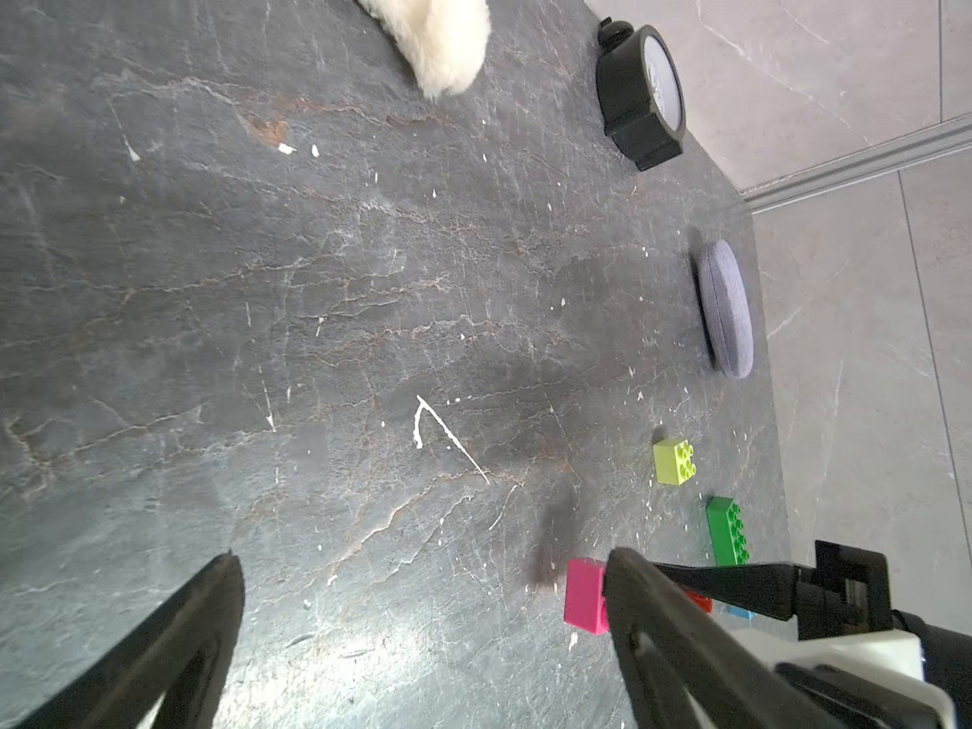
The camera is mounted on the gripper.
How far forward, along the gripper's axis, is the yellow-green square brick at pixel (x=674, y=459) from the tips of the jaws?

Around 21.9 centimetres.

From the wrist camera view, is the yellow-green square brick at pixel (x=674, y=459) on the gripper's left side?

No.

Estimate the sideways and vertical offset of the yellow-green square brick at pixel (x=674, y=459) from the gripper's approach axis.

22.1 centimetres right, 15.7 centimetres down.

